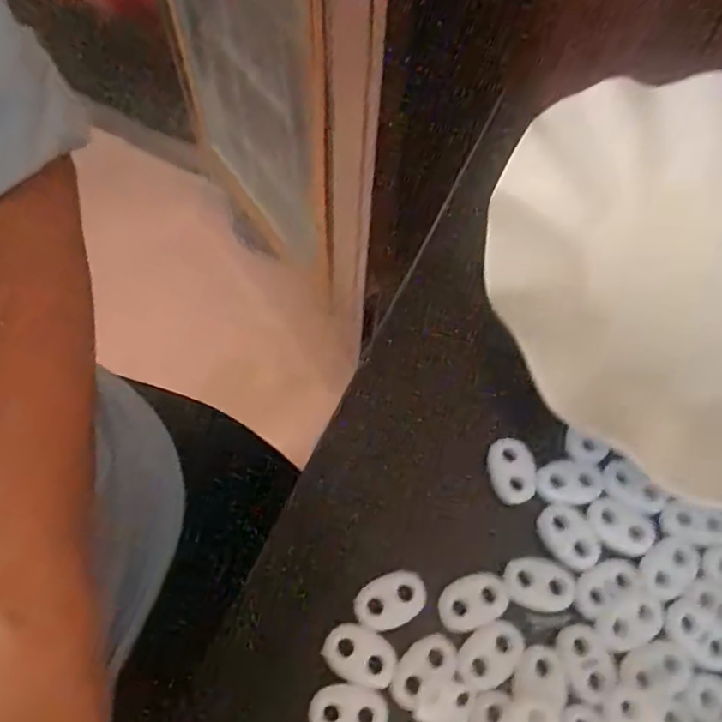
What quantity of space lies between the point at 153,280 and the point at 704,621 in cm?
116.4

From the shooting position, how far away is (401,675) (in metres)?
0.188

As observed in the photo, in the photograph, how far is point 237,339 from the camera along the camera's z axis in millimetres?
1197

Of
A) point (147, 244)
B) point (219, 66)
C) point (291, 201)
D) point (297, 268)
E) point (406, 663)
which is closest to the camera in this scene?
point (406, 663)

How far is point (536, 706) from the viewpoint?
0.592ft

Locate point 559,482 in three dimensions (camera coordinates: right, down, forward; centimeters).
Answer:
(6.8, 4.2, 21.4)

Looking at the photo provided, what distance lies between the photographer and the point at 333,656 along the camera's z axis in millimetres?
189

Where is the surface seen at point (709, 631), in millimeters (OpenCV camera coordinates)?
(109, 84, 193)

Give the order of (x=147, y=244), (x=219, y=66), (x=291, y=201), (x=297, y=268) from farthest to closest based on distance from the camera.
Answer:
(x=147, y=244) > (x=297, y=268) > (x=291, y=201) > (x=219, y=66)

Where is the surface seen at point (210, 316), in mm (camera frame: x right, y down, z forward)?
(-292, -86, 1203)

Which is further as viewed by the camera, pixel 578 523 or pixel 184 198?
pixel 184 198

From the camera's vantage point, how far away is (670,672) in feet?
0.623

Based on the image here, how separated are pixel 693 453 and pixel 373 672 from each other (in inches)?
6.16

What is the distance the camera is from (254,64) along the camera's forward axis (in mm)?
750

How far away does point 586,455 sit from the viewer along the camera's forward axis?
217mm

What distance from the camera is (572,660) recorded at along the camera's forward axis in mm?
191

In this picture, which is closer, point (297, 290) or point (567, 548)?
point (567, 548)

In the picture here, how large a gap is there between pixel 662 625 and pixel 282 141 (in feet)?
2.544

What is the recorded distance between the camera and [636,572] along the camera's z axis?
0.665ft

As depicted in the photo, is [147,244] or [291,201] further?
[147,244]

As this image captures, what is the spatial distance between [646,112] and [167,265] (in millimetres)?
1050

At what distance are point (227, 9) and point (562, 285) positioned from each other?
630mm

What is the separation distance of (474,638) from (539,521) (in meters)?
0.044
